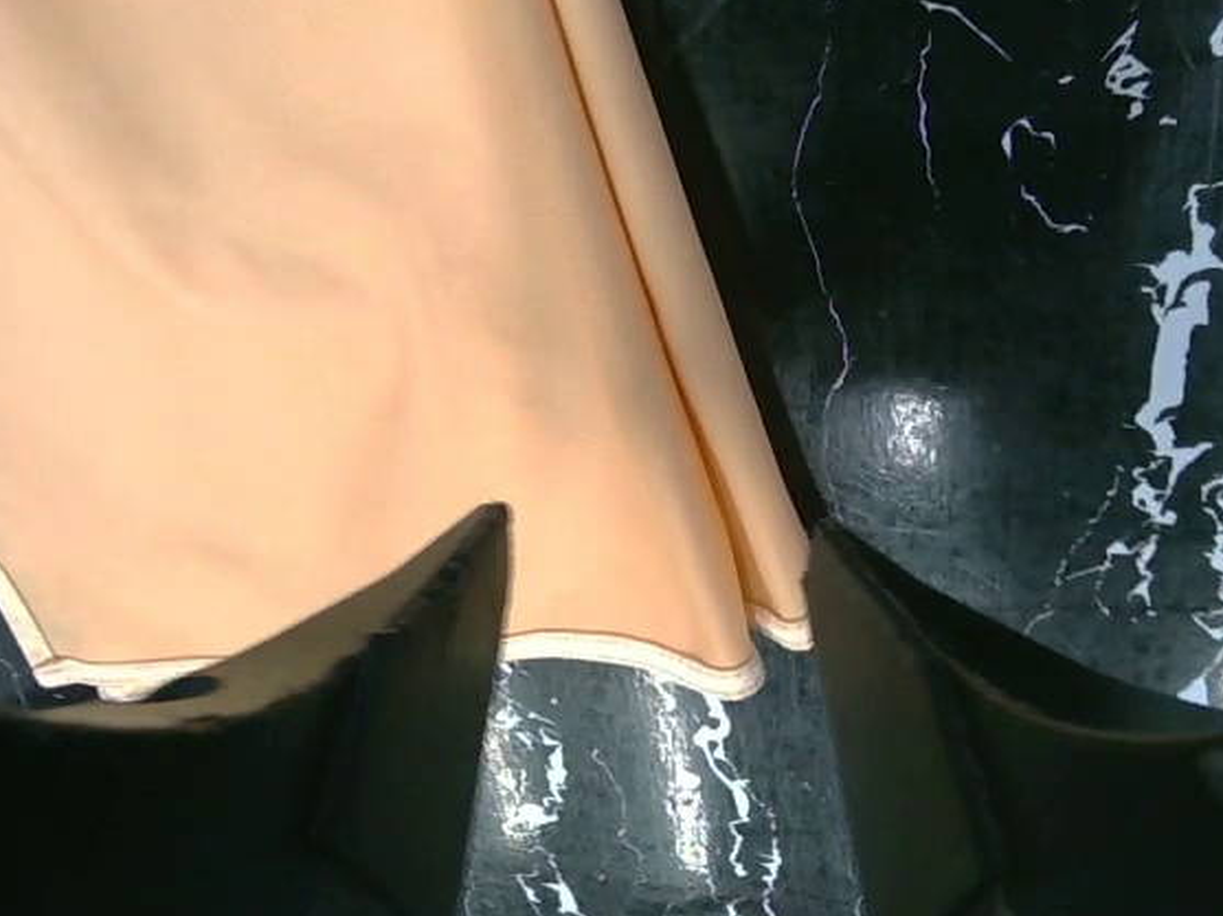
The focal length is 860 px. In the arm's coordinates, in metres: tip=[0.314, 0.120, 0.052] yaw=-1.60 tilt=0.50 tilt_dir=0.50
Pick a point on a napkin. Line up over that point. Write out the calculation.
Napkin: at (277, 260)
Where the gripper would land: (688, 459)
Gap right in the picture: about -0.095 m
Gap up in the picture: about 0.033 m
Picture right, in the arm's axes = (cos(yaw), sin(yaw)) = (cos(-1.60), sin(-1.60)) = (-0.029, -1.000)
Picture up, in the arm's axes = (-sin(yaw), cos(yaw)) = (1.000, -0.029)
Move = gap right * picture right + gap up * picture up = -0.095 * (-0.029, -1.000) + 0.033 * (1.000, -0.029) = (0.036, 0.094) m
Goal = tip + move = (0.314, 0.120) + (0.036, 0.094) = (0.350, 0.214) m
Distance to move = sqrt(0.036^2 + 0.094^2) = 0.101 m
Lined up before the move (within 0.02 m)? 0.101 >= 0.02, so no
